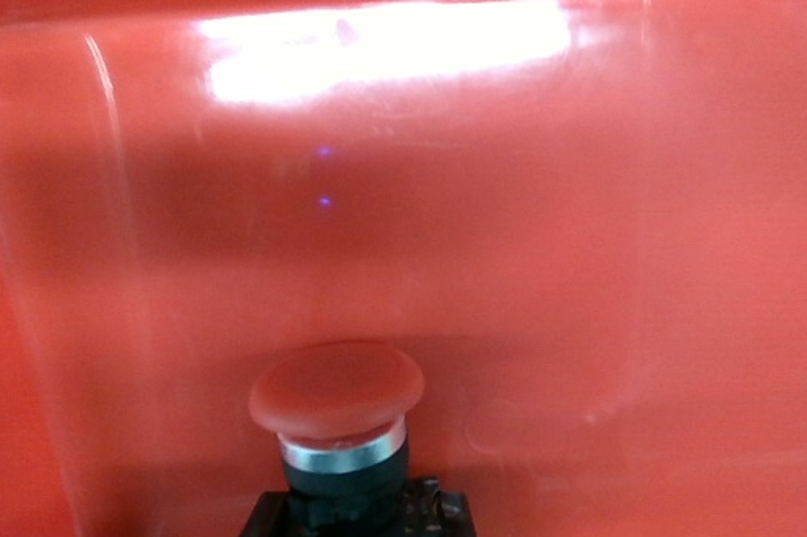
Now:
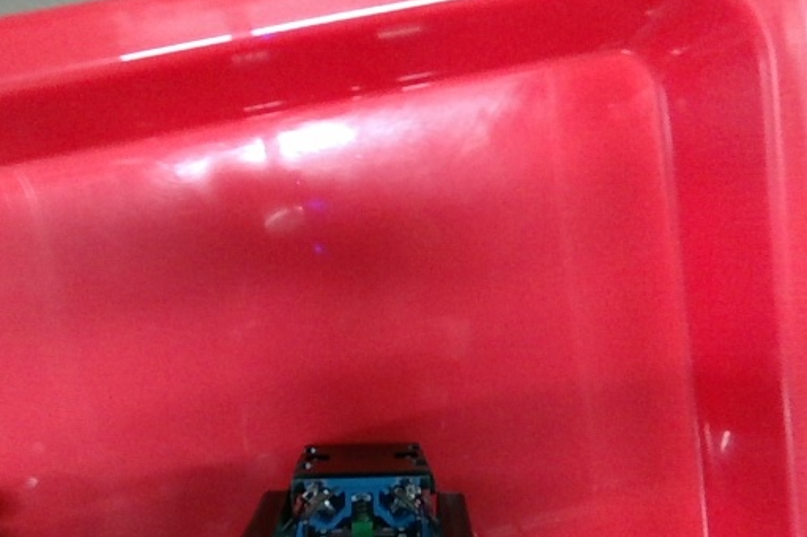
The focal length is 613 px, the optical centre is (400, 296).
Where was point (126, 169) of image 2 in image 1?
[626, 4]
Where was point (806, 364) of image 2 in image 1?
out of view
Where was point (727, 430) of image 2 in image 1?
out of view
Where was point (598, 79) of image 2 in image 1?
out of view
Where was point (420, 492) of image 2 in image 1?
moved
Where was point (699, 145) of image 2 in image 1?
out of view
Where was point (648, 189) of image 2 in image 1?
out of view
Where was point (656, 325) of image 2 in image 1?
out of view
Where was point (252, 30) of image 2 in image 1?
out of view
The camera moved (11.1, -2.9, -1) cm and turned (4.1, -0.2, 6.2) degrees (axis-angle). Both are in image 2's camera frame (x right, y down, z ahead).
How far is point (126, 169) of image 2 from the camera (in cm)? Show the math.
In image 1: (626, 4)
Lens distortion: small
With the camera's turn undone = (626, 4) rotated by (-4.1, 0.2, -6.2) degrees = (592, 34)
Disparity in x = 592 - 126 = 466 px
Pixels from centre = 592 - 400 = 192 px
Depth = (focal length * move right - pixels from centre * move ahead) / disparity = (613 * 11.1 - 192 * (-1)) / 466 = (6804.3 - (-192)) / 466 = 6996.3 / 466 = 15.0 cm
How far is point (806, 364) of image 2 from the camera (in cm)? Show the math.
In image 1: out of view, so can't triangulate
Estimated depth ≈ 15.2 cm
